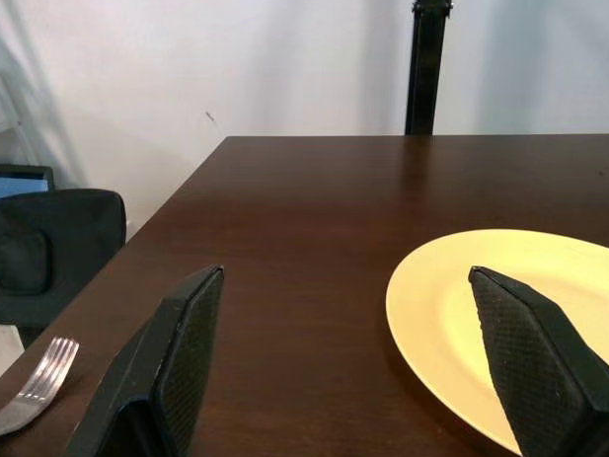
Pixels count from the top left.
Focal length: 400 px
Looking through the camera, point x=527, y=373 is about 8.2 cm away.
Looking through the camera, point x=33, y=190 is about 115.0 cm away.
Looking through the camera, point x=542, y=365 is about 7.7 cm away.
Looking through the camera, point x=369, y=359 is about 23.4 cm away.
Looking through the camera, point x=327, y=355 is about 23.8 cm away.
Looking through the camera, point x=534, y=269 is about 29.2 cm away.
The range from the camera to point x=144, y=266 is 33.6 cm.
